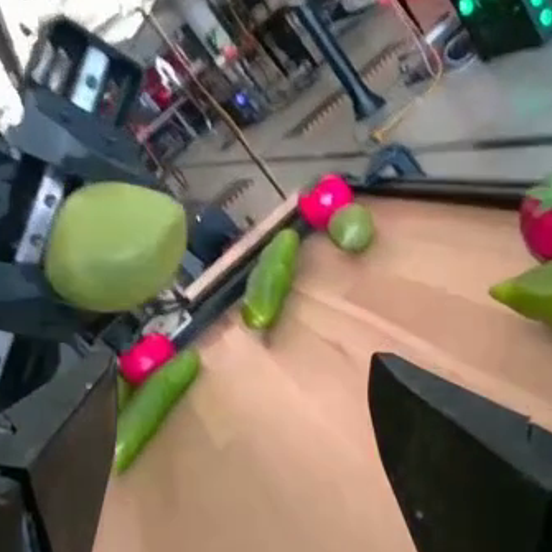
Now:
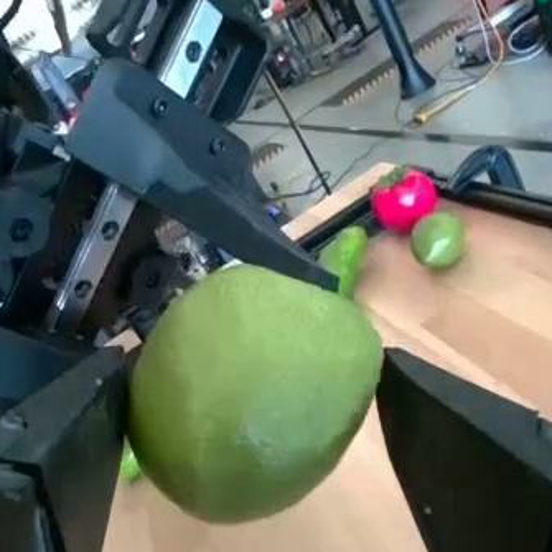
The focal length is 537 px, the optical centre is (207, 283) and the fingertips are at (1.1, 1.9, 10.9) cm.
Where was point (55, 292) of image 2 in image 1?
[17, 249]
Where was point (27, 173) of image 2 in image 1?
out of view
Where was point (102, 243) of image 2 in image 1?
[46, 209]
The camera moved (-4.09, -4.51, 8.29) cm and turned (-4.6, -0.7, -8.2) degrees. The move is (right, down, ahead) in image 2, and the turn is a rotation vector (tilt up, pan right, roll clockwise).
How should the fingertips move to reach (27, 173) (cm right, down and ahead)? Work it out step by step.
In image 1: out of view, so can't triangulate
Estimated depth ≈ 15.9 cm
Right of the camera = (x - centre x) * depth / focal length = (27 - 207) * 15.9 / 537 = -5.3 cm
Down from the camera = (y - centre y) * depth / focal length = (173 - 283) * 15.9 / 537 = -3.3 cm
Offset = (right, down, depth) - fingertips = (-5.3, -3.3, 15.9) - (1.1, 1.9, 10.9) = (-6.4, -5.2, 5.0) cm
If I closed now, would that point be between the fingertips? no
